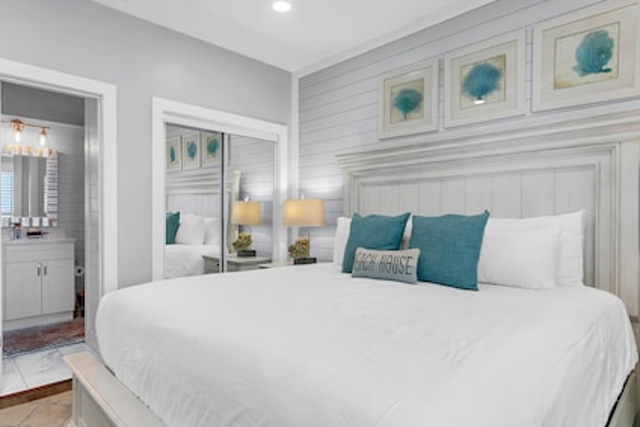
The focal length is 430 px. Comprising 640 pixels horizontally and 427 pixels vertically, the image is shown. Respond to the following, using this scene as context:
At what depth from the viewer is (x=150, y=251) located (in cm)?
337

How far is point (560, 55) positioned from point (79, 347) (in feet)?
14.2

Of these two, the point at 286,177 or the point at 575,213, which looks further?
the point at 286,177

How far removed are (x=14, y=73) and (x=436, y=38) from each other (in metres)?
2.89

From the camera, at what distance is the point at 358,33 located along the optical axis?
3714 mm

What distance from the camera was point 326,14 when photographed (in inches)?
133

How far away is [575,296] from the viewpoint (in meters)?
1.96

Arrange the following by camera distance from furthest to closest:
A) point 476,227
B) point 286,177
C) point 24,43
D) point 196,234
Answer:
point 286,177 → point 196,234 → point 24,43 → point 476,227

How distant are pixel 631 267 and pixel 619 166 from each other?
548 mm

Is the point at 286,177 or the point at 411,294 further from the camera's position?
the point at 286,177

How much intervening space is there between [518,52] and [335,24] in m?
1.41

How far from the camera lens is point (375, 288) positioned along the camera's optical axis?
6.93 feet

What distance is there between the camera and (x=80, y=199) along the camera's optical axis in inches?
206

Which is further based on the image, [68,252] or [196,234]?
[68,252]

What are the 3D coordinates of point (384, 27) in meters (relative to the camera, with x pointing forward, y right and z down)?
(3.59, 0.51, -1.47)

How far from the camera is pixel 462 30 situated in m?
3.22

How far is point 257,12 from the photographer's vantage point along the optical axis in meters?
3.35

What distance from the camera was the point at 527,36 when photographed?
9.45 feet

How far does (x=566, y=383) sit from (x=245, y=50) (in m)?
3.69

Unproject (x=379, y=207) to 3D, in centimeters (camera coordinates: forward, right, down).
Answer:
(359, 50, -4)

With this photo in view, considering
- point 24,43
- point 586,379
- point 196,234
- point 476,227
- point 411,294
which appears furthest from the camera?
point 196,234

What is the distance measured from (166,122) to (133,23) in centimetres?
74

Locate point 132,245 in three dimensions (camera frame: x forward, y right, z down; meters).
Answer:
(3.26, -1.45, 0.25)
